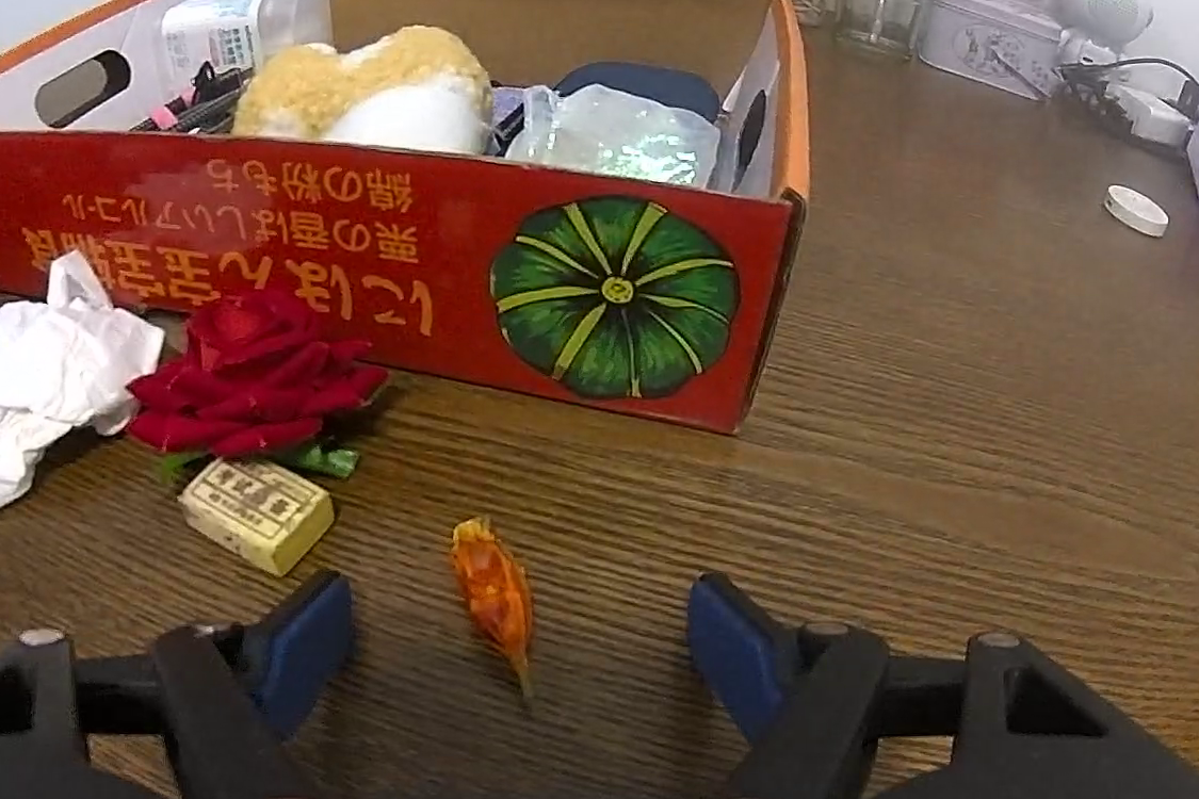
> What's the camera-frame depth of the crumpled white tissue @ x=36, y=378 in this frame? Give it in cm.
18.7
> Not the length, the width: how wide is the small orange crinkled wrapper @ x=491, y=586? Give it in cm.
1.4
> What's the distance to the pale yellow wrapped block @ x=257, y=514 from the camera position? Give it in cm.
17.3
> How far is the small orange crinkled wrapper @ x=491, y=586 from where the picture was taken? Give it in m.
0.159
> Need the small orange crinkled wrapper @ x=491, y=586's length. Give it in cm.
3.8
